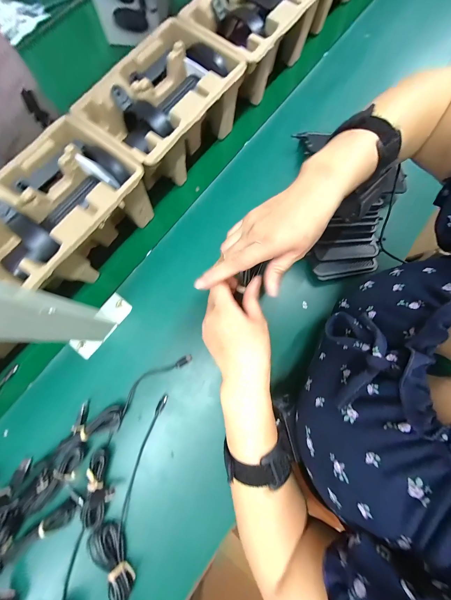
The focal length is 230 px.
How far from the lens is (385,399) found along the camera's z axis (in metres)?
0.173

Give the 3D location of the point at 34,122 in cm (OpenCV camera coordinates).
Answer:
(-31.2, -29.1, 37.2)

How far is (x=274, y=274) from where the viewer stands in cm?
23.8

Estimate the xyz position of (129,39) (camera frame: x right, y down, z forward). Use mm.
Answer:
(-201, -546, 478)

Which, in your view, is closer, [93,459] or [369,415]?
[369,415]

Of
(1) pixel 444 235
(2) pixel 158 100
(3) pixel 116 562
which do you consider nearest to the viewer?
(1) pixel 444 235

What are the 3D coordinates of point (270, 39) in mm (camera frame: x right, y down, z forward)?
(68, -390, 342)

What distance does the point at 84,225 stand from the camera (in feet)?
0.943

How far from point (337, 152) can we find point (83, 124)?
1.086 feet

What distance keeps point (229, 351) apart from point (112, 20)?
69.2cm

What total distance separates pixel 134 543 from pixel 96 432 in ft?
0.499

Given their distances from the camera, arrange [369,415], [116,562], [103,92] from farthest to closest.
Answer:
[103,92], [116,562], [369,415]

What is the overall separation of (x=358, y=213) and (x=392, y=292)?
0.108m

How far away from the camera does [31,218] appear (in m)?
0.310

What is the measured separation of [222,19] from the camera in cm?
38.9

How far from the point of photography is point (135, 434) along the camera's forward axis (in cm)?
32.9

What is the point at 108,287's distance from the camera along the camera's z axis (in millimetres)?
388

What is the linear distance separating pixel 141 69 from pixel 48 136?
176 mm

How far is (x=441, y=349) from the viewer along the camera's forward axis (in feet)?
0.546

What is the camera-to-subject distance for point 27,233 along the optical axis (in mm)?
285

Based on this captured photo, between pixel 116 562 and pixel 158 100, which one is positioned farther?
pixel 158 100

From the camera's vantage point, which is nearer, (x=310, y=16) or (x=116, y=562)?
(x=116, y=562)

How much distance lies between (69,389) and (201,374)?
209 millimetres
